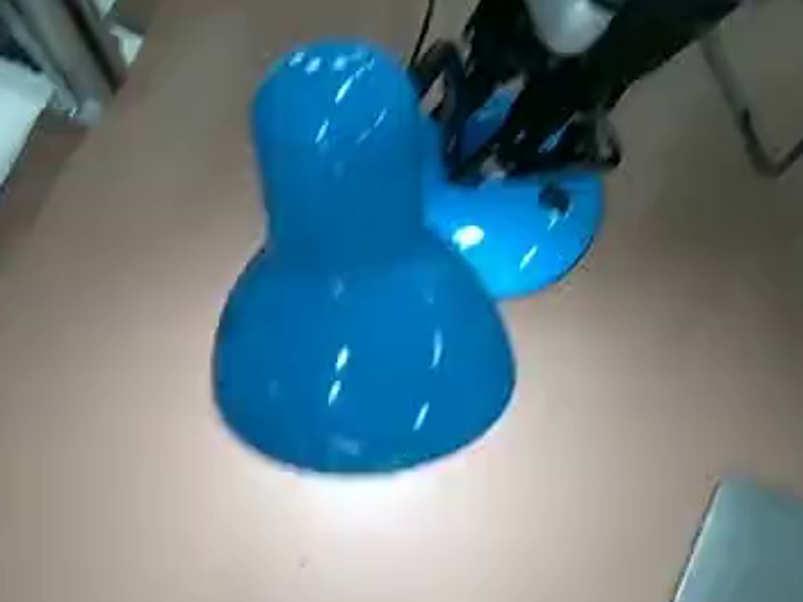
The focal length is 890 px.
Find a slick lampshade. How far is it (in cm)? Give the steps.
Location: (361, 311)
Endpoints: (363, 44), (363, 473)
Size in the image = 473 − 44 = 429 px
Actual size ≈ 13.5 cm
Distance = focal length × actual size / size in the image = 890 × 13.5 / 429 = 28.0 cm
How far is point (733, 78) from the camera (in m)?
0.60
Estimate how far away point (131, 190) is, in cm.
60.1
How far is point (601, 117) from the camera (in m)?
0.47
